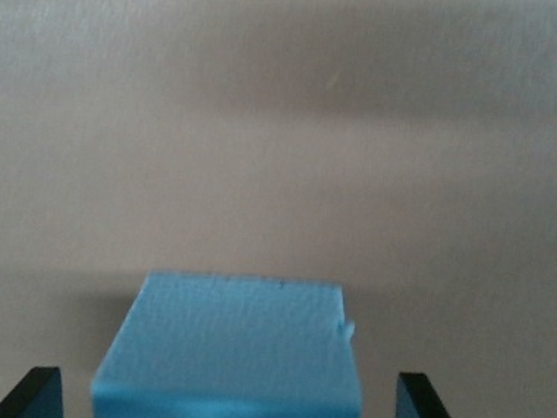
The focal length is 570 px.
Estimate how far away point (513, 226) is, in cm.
16.9
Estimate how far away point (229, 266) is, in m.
0.174
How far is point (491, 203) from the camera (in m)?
0.167
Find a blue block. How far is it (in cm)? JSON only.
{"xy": [226, 396], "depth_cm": 11.7}
